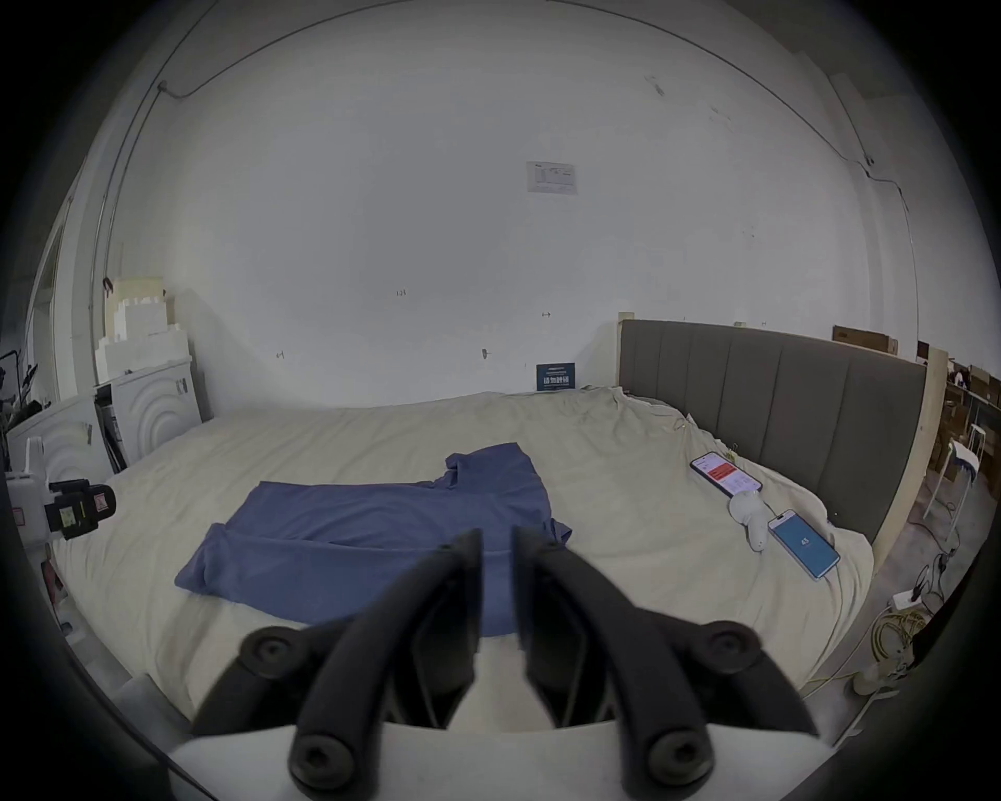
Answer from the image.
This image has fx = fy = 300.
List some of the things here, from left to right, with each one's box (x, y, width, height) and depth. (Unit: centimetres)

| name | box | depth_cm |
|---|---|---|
| blue folded shirt | [175, 443, 396, 193] | 35.6 |
| dark blue sign | [536, 362, 39, 29] | 130.0 |
| smartphone | [690, 452, 72, 45] | 49.5 |

